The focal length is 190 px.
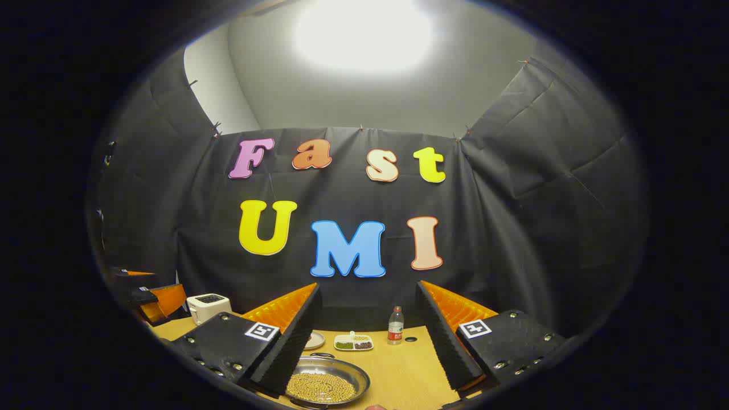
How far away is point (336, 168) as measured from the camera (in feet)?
3.345

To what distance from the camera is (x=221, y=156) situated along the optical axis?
32.60 inches

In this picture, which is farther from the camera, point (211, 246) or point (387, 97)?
point (387, 97)

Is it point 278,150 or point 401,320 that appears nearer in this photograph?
point 401,320

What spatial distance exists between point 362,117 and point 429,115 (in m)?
1.058

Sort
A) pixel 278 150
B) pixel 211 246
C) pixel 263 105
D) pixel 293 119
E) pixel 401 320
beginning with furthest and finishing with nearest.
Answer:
pixel 293 119, pixel 263 105, pixel 278 150, pixel 211 246, pixel 401 320

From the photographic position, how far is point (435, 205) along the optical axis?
3.175 feet

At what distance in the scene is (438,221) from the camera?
935 mm

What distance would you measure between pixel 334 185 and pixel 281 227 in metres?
0.378

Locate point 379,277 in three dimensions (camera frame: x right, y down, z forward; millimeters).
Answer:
(67, 365, 815)

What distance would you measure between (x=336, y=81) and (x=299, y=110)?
0.808 metres

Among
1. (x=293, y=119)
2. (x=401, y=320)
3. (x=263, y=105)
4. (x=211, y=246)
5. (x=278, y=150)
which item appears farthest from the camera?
(x=293, y=119)

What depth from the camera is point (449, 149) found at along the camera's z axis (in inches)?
45.15

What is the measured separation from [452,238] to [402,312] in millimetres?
516

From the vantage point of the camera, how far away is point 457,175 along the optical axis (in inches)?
41.17

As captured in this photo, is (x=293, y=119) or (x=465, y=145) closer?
(x=465, y=145)

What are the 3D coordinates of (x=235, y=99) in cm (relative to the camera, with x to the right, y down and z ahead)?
(-181.5, -173.3, 159.7)

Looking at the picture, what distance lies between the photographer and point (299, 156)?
1026 mm

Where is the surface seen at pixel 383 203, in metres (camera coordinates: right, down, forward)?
(0.095, -0.038, 0.958)

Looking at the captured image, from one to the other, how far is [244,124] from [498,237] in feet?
10.993

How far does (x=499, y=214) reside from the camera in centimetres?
74.3

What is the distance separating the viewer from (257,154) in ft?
3.039

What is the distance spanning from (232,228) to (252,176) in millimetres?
355
